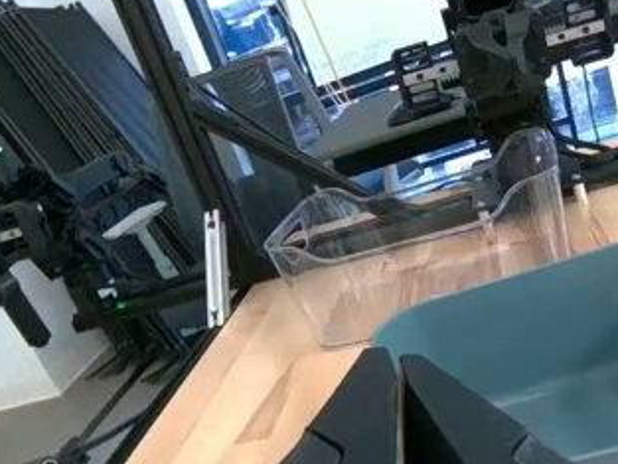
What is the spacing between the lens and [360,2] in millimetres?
3121

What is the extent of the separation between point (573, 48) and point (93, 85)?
274.1 cm

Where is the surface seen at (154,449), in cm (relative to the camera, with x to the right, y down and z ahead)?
(-12.5, 17.7, 51.9)

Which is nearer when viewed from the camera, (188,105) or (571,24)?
(571,24)

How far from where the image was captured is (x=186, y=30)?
11.590 feet

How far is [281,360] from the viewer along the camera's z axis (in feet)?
1.927

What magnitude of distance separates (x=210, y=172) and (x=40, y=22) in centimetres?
248.9

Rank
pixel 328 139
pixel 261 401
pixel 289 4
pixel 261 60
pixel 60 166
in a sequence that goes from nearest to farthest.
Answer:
pixel 261 401
pixel 328 139
pixel 261 60
pixel 60 166
pixel 289 4

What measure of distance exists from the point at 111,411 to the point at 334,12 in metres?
2.097

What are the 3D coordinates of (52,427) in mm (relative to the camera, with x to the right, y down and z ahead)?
(-1085, 830, 2731)

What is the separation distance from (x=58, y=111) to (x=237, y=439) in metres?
2.776

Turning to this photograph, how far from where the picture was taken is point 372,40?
317.1 centimetres

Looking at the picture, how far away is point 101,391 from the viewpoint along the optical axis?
2911 millimetres

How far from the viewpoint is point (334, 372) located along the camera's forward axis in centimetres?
52.7

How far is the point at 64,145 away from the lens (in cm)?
298.7

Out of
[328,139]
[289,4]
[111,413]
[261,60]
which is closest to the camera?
[328,139]

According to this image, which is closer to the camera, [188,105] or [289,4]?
[188,105]

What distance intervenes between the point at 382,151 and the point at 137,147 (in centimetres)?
206.1

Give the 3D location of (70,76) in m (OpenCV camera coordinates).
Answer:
(-1.037, -0.678, 2.889)

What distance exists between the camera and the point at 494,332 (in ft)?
1.287

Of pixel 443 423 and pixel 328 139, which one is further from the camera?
pixel 328 139

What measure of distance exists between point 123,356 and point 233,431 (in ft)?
9.445

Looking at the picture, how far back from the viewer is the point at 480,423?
7.5 cm
